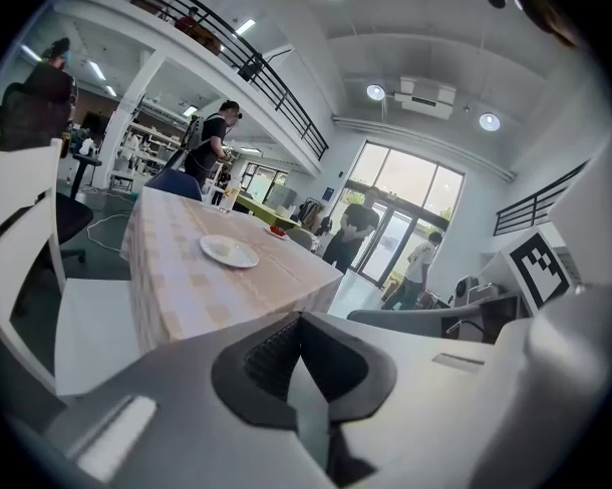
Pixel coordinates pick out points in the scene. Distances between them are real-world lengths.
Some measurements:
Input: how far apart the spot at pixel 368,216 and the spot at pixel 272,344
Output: Approximately 1.91 m
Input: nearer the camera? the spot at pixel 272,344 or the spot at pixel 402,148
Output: The spot at pixel 272,344
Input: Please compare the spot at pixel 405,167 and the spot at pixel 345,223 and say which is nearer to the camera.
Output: The spot at pixel 345,223
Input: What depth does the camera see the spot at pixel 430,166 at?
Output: Approximately 3.51 m
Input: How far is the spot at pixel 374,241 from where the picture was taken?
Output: Approximately 4.27 m
